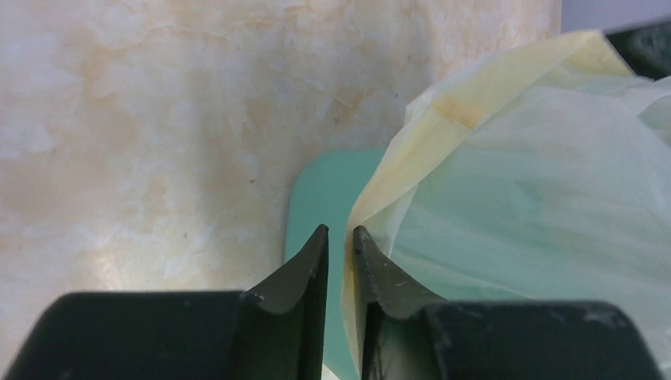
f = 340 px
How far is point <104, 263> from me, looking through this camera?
21.6 cm, roughly.
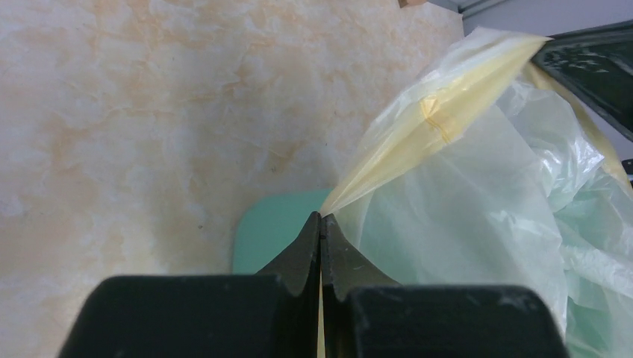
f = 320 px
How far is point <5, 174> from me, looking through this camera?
21.7 cm, roughly.
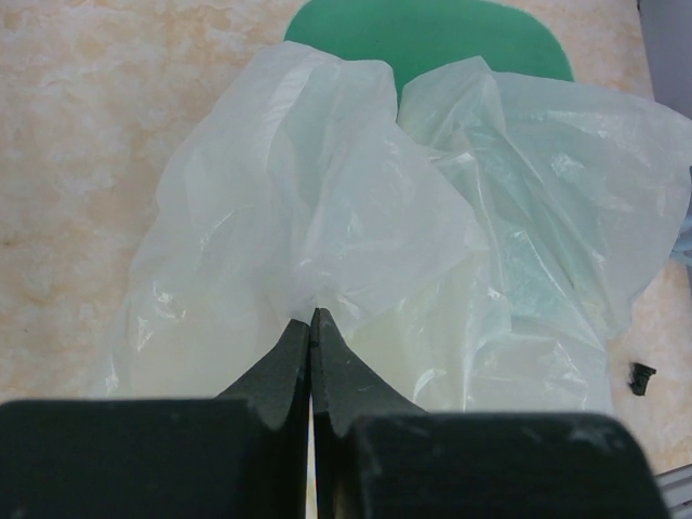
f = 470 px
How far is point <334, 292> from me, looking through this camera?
17.4 cm, roughly.
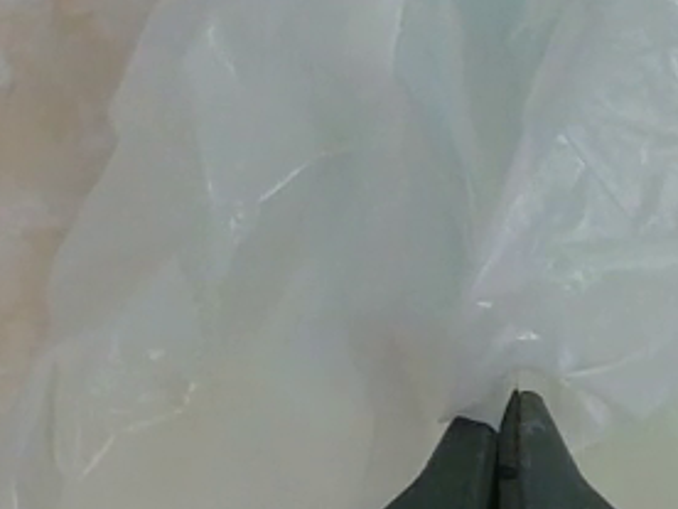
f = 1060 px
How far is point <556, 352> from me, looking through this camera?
17.2 cm, roughly.
